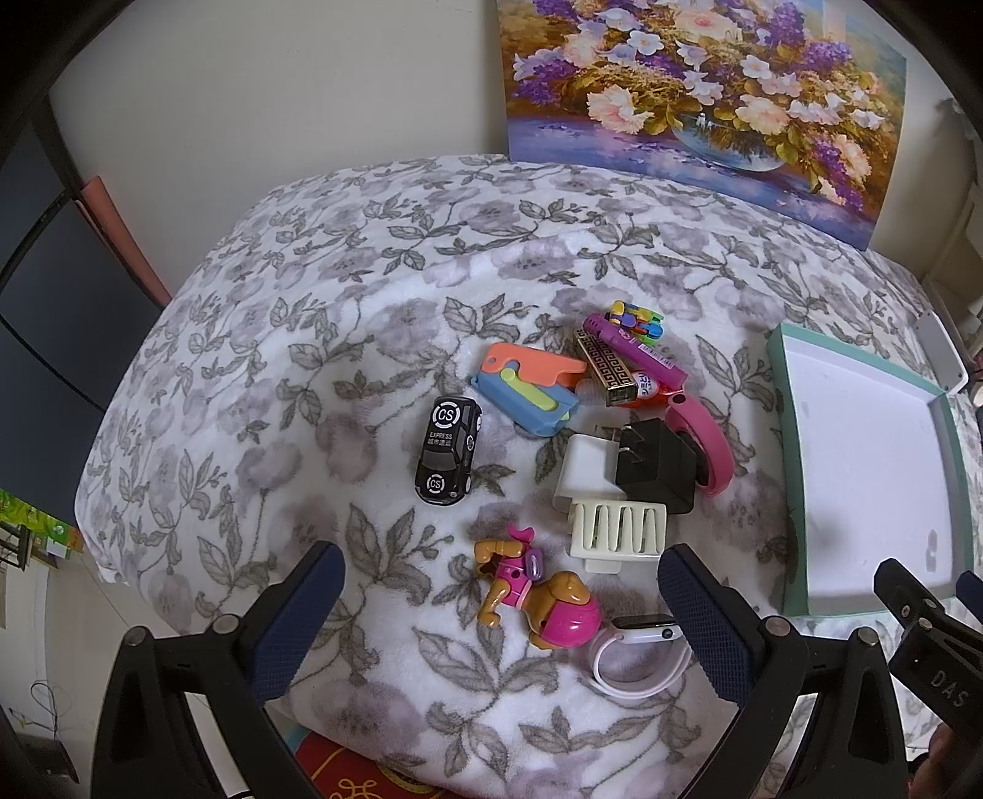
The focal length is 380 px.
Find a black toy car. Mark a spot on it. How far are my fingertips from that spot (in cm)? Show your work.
Where the fingertips would meet: pixel (497, 530), depth: about 13.1 cm
Black toy car: pixel (442, 470), depth: about 22.5 cm
Forward = object depth - fingertip depth = 22.5 - 13.1 = 9.4 cm
Right of the fingertips: about -3.3 cm
Down from the fingertips: about -1.2 cm
Total distance = sqrt(forward^2 + right^2 + down^2) = sqrt(9.4^2 + (-3.3)^2 + (-1.2)^2) = 10.0 cm
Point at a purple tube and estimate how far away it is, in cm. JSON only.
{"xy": [619, 339], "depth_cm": 23.5}
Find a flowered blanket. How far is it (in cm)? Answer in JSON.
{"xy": [264, 425], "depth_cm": 27.4}
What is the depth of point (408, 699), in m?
0.179
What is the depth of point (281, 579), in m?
0.217
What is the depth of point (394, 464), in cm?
24.8
